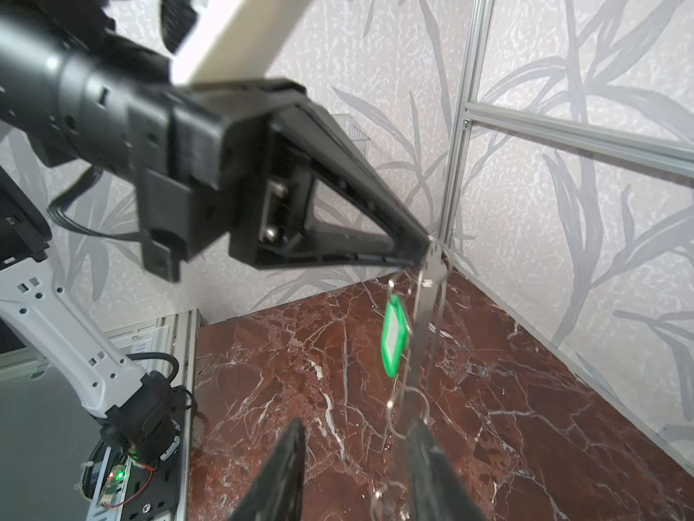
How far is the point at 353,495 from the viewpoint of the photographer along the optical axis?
42.7 centimetres

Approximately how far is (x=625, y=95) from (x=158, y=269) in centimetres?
65.1

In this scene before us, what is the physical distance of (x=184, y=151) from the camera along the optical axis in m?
0.088

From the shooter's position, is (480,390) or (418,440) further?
(480,390)

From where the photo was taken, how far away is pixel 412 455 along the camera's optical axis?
81 millimetres

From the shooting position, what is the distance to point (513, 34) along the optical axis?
0.590m

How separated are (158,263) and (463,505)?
0.117 m

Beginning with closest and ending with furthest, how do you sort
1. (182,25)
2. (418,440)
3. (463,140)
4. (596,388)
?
1. (418,440)
2. (182,25)
3. (596,388)
4. (463,140)

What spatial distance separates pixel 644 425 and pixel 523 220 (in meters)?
0.406

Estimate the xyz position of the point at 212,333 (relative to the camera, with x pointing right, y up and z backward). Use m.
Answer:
(-0.313, -0.160, -0.688)

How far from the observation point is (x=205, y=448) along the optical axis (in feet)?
1.599

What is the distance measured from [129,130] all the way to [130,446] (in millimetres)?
499

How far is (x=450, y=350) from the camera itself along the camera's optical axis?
2.050 ft

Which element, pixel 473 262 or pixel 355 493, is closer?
pixel 355 493

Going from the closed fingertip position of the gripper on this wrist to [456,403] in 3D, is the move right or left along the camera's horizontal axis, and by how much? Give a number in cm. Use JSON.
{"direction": "right", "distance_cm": 20.0}

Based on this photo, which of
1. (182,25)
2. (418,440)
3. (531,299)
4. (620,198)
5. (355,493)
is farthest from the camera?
(531,299)

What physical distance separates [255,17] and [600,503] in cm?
63.7

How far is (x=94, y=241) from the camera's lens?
60.8cm

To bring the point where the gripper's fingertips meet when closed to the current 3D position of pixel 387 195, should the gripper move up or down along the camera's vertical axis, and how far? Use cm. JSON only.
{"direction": "up", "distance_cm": 7.8}

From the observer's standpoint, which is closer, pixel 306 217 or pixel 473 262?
pixel 306 217

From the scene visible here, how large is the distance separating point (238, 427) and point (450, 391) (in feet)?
1.274

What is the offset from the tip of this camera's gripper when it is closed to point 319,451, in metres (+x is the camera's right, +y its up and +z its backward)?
(-0.046, -0.240, -0.383)

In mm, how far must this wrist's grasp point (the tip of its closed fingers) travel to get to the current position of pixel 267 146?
95

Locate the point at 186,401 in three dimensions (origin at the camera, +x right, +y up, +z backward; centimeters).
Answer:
(-29.7, -24.5, -54.8)

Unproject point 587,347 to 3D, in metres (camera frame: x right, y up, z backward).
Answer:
(0.485, -0.164, -0.580)

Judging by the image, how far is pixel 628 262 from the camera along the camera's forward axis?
1.600ft

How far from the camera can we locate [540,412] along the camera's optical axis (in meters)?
0.510
